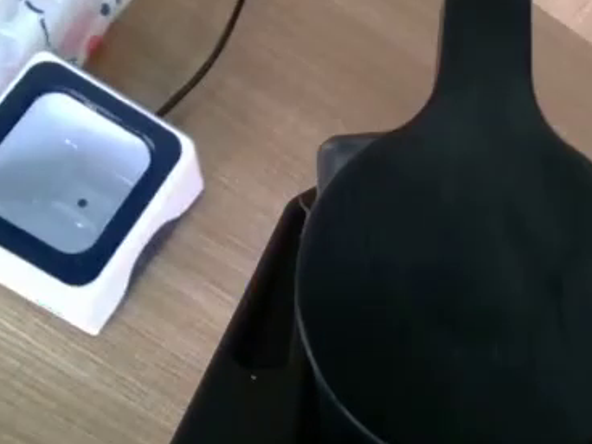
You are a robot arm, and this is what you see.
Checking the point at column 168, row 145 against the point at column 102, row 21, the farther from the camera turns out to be the point at column 102, row 21.
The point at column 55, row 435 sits 11.9 inches from the camera.
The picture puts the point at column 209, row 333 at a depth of 12.8 inches.
